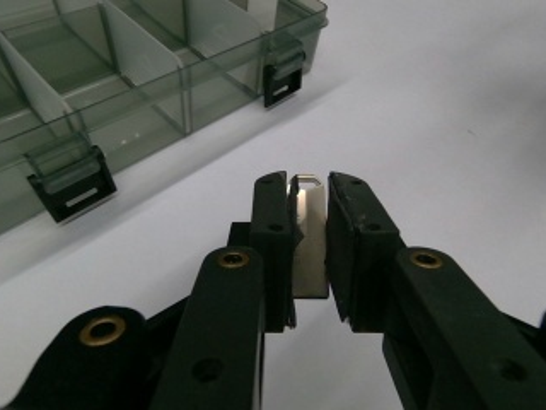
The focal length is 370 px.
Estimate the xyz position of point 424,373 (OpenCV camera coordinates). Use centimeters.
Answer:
(2.7, 3.0, 6.5)

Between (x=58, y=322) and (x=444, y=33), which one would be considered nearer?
(x=58, y=322)

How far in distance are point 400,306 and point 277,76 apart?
15.0 centimetres

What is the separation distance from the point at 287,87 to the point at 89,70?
0.106m

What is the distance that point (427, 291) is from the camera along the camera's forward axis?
0.063 metres

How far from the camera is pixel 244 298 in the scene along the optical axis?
0.205 feet

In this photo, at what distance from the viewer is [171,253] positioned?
0.151 meters

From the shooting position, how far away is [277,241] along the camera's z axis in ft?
0.252

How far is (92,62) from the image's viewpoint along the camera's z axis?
19.6 cm

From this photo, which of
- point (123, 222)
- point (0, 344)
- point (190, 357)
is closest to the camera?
point (190, 357)

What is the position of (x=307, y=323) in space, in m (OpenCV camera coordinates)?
(0.013, 0.045, 0.140)

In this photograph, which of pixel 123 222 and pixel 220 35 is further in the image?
pixel 220 35

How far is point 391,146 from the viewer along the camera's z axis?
203 millimetres

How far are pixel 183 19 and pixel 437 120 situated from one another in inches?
6.42

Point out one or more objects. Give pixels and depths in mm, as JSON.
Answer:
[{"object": "smoky-grey translucent plastic compartment box", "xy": [82, 94], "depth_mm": 197}]

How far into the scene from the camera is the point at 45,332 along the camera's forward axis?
5.05 inches

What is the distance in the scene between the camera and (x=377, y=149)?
7.88 inches

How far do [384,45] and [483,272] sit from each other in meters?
0.179
